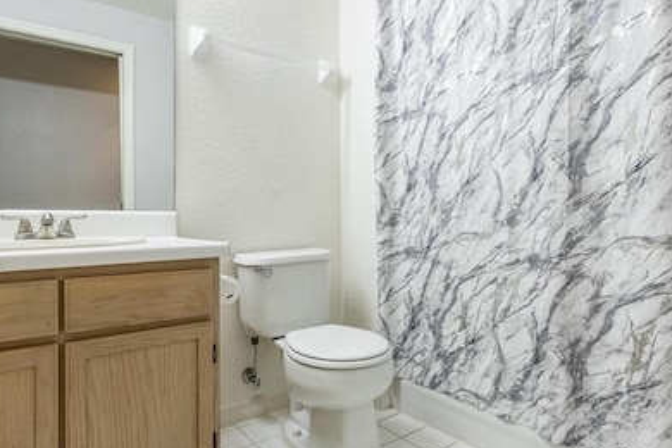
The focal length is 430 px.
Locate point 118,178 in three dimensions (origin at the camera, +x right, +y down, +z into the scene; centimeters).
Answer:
(-83, -18, 165)

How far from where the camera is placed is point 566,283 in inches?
54.7

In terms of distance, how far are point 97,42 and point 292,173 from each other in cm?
94

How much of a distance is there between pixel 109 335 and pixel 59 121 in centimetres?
87

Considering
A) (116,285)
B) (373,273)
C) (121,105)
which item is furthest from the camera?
(373,273)

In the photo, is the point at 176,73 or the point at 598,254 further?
the point at 176,73

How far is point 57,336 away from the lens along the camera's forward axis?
1064mm

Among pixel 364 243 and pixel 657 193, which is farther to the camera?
pixel 364 243

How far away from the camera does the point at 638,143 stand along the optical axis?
1.21 m

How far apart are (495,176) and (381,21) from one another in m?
0.95

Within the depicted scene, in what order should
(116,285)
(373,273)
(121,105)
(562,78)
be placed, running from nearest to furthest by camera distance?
(116,285) < (562,78) < (121,105) < (373,273)

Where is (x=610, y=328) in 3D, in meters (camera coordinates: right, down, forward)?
(0.83, 0.31, 1.30)

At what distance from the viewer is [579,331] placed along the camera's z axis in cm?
138

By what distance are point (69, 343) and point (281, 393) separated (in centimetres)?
120

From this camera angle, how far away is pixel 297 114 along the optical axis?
2.10 meters

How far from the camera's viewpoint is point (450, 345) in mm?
1788

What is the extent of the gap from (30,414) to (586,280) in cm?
157

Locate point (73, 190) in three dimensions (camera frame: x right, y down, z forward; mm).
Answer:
(-944, -123, 1564)

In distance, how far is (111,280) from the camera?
114 cm

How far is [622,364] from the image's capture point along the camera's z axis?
4.16 feet

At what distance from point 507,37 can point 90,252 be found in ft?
5.00

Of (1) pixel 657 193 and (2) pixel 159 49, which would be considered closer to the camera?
(1) pixel 657 193

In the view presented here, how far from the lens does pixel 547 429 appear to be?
145 cm
